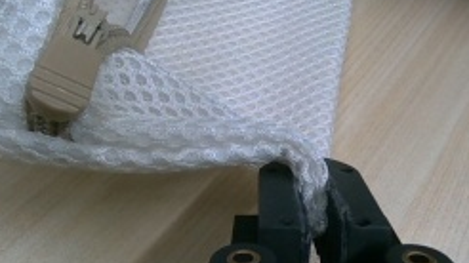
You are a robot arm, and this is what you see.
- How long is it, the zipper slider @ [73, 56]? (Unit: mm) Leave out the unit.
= 29
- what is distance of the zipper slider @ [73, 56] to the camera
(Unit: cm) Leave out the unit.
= 8.9
